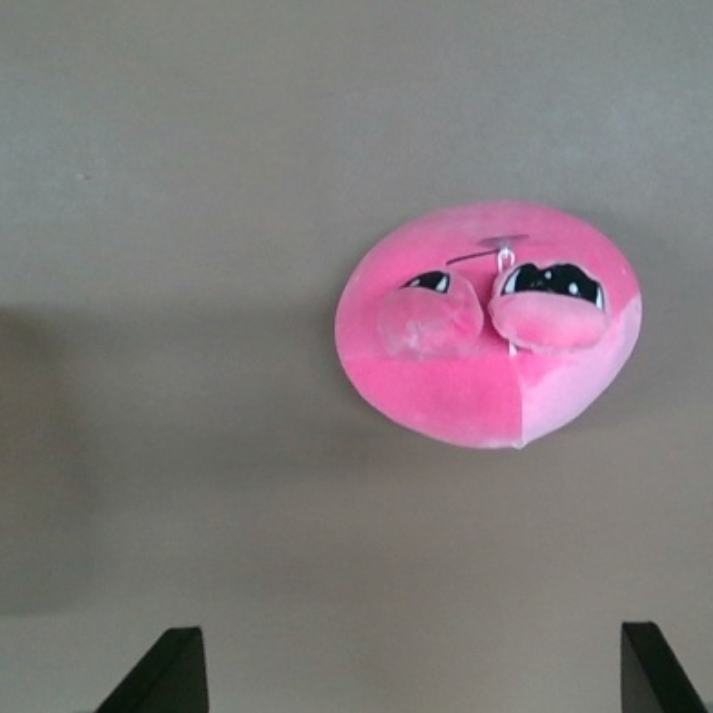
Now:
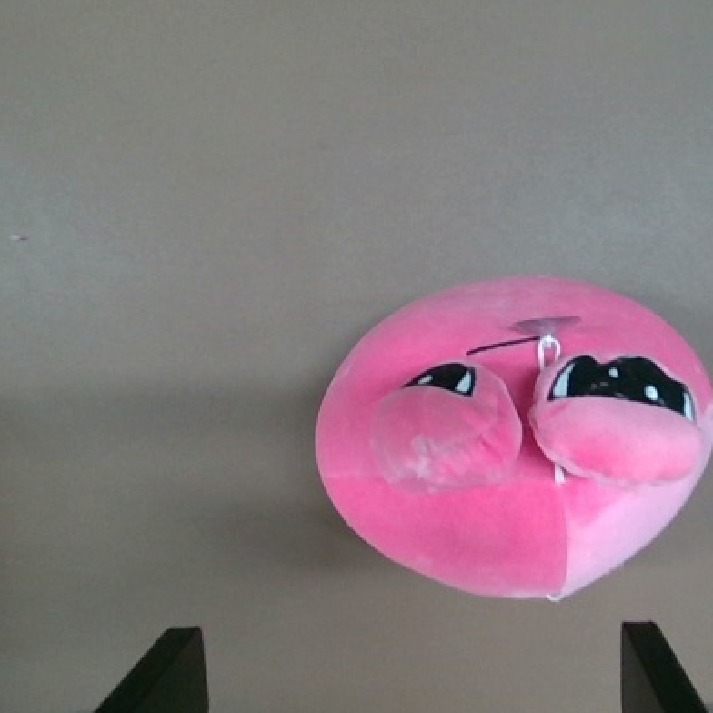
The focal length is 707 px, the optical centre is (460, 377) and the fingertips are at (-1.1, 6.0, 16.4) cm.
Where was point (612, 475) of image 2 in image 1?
[542, 345]
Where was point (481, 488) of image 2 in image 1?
[457, 360]
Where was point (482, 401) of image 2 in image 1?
[454, 296]
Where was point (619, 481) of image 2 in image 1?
[547, 348]
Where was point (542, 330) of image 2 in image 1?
[502, 244]
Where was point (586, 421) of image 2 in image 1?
[525, 308]
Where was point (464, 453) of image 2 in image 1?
[441, 331]
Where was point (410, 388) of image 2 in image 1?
[403, 289]
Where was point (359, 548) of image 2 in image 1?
[371, 416]
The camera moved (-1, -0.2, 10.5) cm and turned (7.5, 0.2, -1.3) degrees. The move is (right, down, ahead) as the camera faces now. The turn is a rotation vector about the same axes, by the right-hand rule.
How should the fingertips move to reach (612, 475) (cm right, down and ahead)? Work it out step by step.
Match in image 1: (542, 345)
Lens distortion: small
Without the rotation = (542, 345) rotated by (-7.5, -0.2, 1.3) degrees = (539, 440)
Parallax in x = 539 - 612 = -73 px
Pixels from centre = 539 - 460 = 79 px
Depth = (focal length × move right - pixels from centre × move ahead) / parallax = (707 × (-1) - 79 × 10.5) / (-73) = (-707 - 829.5) / (-73) = -1536.5 / (-73) = 21.0 cm
Right of the camera = (x - centre x) × depth / focal length = (612 - 460) × 21.0 / 707 = 4.5 cm
Down from the camera = (y - centre y) × depth / focal length = (475 - 377) × 21.0 / 707 = 2.9 cm
From the fingertips = (right, down, depth) - fingertips = (4.5, 2.9, 21.0) - (-1.1, 6.0, 16.4) = (5.6, -3.1, 4.6) cm
Between the fingers? no
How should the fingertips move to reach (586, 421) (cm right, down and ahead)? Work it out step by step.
Match in image 1: (525, 308)
Lens distortion: small
Without the rotation = (525, 308) rotated by (-7.5, -0.2, 1.3) degrees = (523, 402)
Parallax in x = 523 - 586 = -63 px
Pixels from centre = 523 - 460 = 63 px
Depth = (focal length × move right - pixels from centre × move ahead) / parallax = (707 × (-1) - 63 × 10.5) / (-63) = (-707 - 661.5) / (-63) = -1368.5 / (-63) = 21.7 cm
Right of the camera = (x - centre x) × depth / focal length = (586 - 460) × 21.7 / 707 = 3.9 cm
Down from the camera = (y - centre y) × depth / focal length = (421 - 377) × 21.7 / 707 = 1.4 cm
From the fingertips = (right, down, depth) - fingertips = (3.9, 1.4, 21.7) - (-1.1, 6.0, 16.4) = (5.0, -4.6, 5.3) cm
Between the fingers? no
